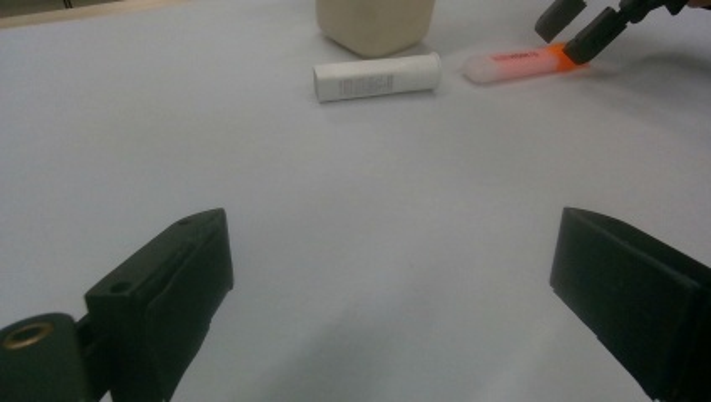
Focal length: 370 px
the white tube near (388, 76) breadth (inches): 0.9
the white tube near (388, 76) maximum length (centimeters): 8.7
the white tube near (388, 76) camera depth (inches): 9.8
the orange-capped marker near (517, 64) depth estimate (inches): 11.3
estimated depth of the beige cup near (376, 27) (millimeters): 274
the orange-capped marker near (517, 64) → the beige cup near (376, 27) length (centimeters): 11.6
